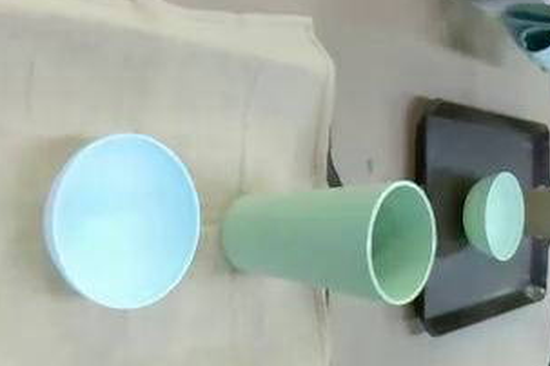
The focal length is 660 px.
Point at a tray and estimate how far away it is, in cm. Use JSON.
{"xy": [467, 142], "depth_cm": 81.6}
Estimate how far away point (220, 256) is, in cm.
54.5
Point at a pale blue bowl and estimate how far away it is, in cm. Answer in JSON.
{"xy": [124, 200], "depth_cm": 44.7}
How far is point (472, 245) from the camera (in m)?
0.838
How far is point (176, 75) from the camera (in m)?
0.509
